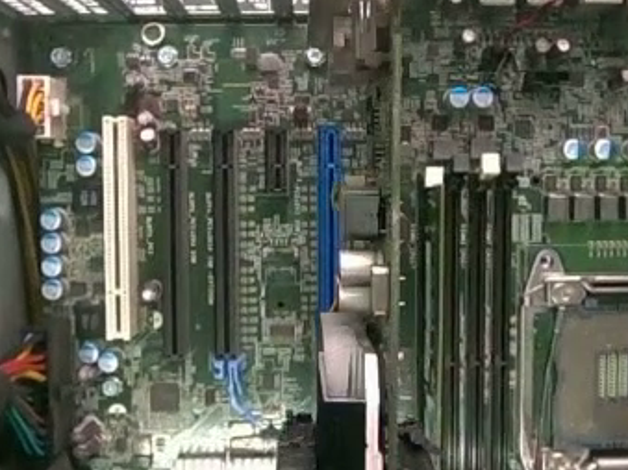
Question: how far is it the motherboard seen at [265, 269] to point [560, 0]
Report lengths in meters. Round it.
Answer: around 0.15 m

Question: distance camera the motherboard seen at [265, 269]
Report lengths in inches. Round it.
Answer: around 12 in

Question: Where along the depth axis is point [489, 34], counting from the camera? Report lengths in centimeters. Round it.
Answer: around 29 cm

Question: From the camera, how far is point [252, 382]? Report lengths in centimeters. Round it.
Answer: around 30 cm

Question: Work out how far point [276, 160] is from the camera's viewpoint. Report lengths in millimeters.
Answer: around 283 mm

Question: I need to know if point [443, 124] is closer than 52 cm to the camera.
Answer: yes

